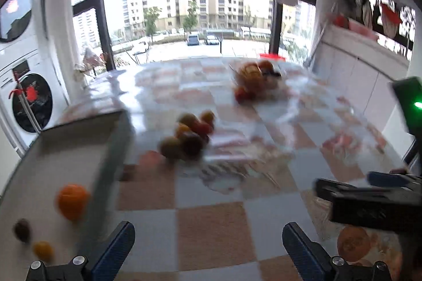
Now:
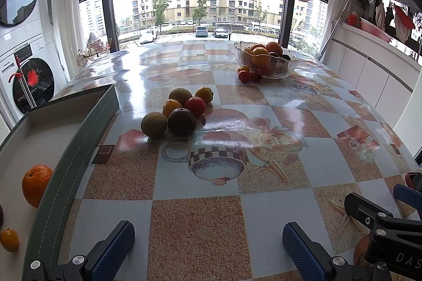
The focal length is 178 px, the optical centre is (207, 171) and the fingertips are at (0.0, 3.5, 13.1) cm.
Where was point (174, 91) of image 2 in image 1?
[181, 115]
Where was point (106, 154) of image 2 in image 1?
[130, 173]
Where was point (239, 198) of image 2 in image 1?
[242, 203]
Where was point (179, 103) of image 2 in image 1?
[187, 127]
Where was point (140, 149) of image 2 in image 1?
[158, 167]
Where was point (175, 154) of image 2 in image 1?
[188, 170]
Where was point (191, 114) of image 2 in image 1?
[199, 137]
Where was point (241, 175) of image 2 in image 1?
[242, 185]
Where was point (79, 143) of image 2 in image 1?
[106, 164]
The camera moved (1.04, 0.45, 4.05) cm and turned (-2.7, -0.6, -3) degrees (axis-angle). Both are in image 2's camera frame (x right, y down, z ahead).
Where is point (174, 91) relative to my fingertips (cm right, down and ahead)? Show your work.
In image 1: (181, 115)
Lens distortion: too large to triangulate
Depth ≈ 19.0 cm
Right of the camera ≈ -3.9 cm
Down from the camera ≈ -9.4 cm
From the fingertips = (right, down, depth) - fingertips = (-3.9, -9.4, 19.0) - (0.0, 3.5, 13.1) = (-3.9, -12.9, 5.9) cm
If I closed now, would that point be between the fingertips? no
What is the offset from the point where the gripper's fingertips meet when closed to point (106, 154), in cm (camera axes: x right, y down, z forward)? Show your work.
In image 1: (130, 173)
Lens distortion: too large to triangulate
Depth ≈ 15.8 cm
Right of the camera ≈ -10.2 cm
Down from the camera ≈ -1.7 cm
From the fingertips = (right, down, depth) - fingertips = (-10.2, -1.7, 15.8) - (0.0, 3.5, 13.1) = (-10.2, -5.2, 2.7) cm
If I closed now, would that point be between the fingertips? no
